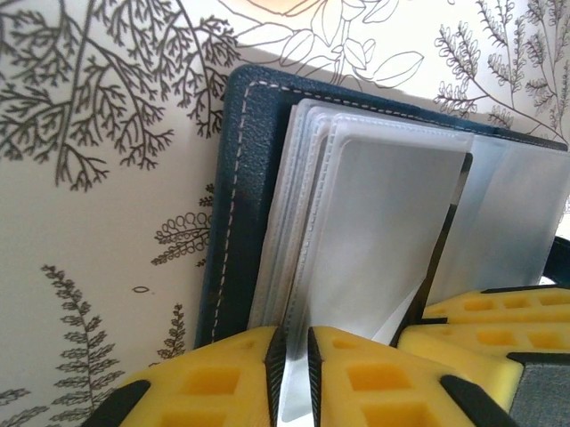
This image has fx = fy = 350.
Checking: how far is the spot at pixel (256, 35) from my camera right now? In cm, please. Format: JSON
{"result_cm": 7.3}
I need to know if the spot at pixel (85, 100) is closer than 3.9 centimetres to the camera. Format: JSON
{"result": false}
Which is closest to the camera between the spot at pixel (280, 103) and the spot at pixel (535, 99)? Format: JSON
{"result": "spot at pixel (280, 103)"}
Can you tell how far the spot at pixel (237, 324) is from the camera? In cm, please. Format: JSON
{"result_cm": 8.5}
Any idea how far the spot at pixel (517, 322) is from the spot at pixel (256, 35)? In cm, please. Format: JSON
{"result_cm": 11.6}
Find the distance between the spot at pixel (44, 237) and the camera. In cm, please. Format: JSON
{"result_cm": 6.3}
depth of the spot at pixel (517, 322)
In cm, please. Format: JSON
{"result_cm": 11.1}
